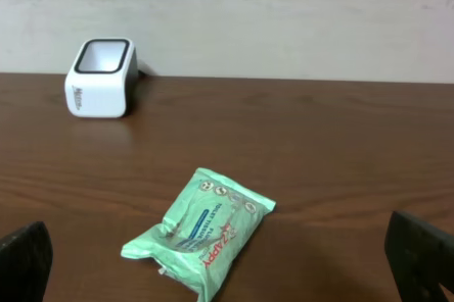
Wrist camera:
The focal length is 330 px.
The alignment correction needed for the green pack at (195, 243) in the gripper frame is 13 mm to the left and 119 mm down.
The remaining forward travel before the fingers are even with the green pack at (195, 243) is 124 mm.
